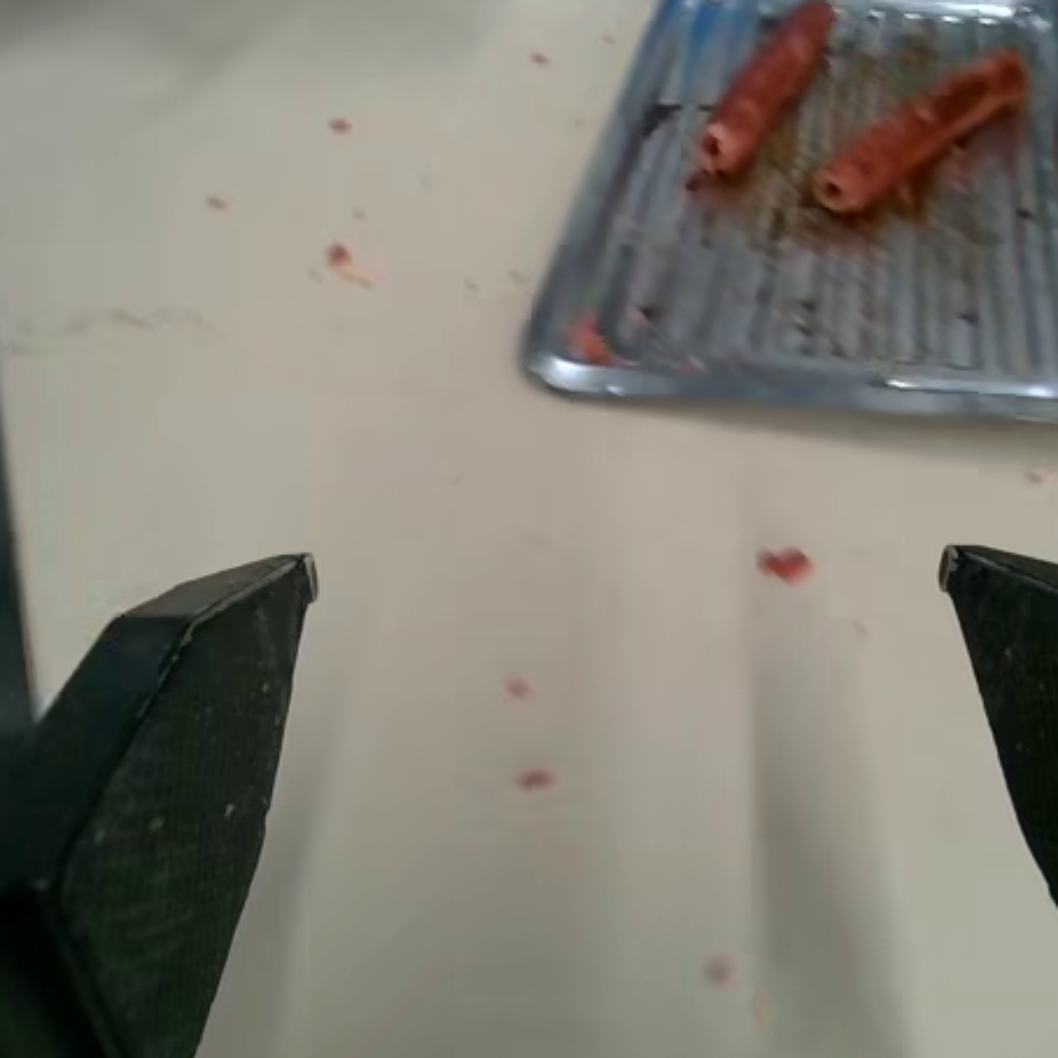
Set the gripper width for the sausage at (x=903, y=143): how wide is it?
Roughly 0.7 inches.
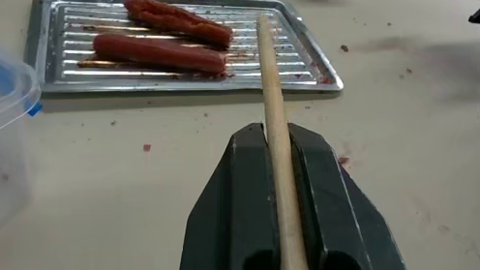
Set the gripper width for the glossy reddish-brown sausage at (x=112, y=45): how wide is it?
Roughly 0.7 inches.
